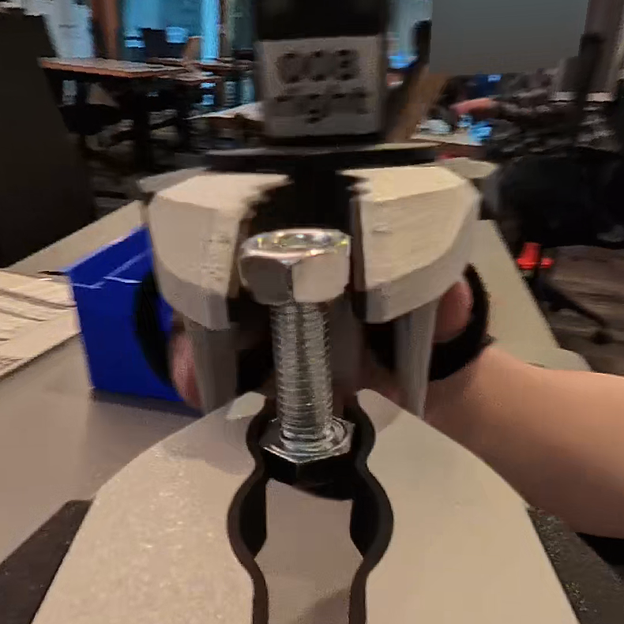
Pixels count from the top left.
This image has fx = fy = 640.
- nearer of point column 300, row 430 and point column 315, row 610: point column 300, row 430
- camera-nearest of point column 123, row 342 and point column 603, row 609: point column 603, row 609
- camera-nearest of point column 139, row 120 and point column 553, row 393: point column 553, row 393
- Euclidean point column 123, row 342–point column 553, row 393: 32.8 cm
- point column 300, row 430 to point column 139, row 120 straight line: 545.5 cm
